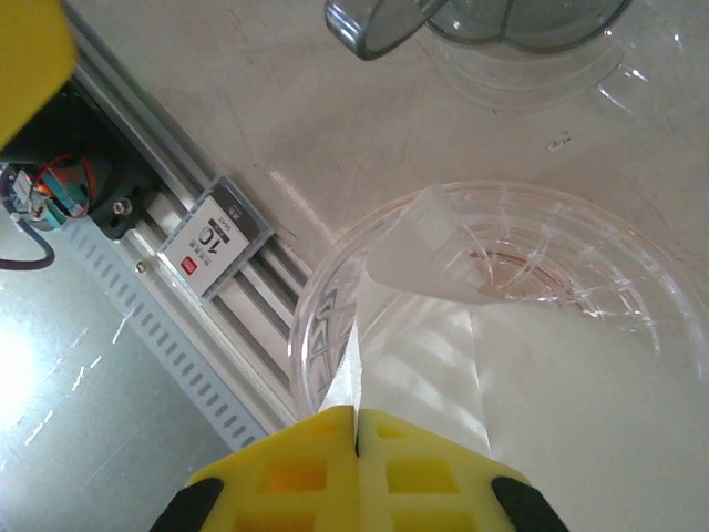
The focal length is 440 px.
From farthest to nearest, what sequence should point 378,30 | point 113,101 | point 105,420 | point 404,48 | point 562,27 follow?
1. point 105,420
2. point 113,101
3. point 404,48
4. point 562,27
5. point 378,30

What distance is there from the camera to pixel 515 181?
24.9 cm

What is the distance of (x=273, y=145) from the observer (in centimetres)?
29.5

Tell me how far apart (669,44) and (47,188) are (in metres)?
0.427

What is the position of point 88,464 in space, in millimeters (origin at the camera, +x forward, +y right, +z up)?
(425, -258, -195)

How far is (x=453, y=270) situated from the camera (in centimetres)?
21.5

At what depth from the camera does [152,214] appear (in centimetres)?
34.2

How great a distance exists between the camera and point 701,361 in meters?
0.229

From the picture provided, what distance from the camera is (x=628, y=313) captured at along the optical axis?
0.239m

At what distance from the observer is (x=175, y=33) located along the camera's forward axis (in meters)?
0.304

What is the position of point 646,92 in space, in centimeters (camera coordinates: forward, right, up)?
(22.1, 15.2, 9.0)

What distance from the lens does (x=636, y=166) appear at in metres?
0.228

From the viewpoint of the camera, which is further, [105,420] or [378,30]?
[105,420]

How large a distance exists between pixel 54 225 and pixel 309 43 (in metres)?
0.275

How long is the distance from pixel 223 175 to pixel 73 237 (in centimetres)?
17.1

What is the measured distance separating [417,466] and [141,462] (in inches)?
16.41

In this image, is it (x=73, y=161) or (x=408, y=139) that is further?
(x=73, y=161)

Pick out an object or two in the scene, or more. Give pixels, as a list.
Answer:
- white paper coffee filter (532, 378)
- clear glass dripper (317, 296)
